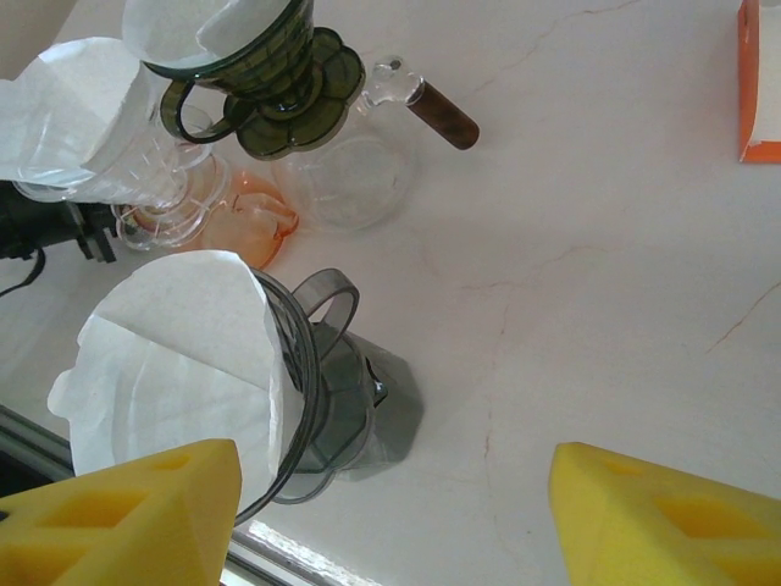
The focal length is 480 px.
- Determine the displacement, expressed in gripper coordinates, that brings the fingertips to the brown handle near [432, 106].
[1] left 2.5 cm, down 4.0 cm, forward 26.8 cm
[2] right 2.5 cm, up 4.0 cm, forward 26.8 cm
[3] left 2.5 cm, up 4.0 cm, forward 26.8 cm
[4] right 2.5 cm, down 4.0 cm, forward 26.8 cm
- [2] right 2.5 cm, up 4.0 cm, forward 26.8 cm
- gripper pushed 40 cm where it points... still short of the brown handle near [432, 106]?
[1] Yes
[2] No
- [2] No
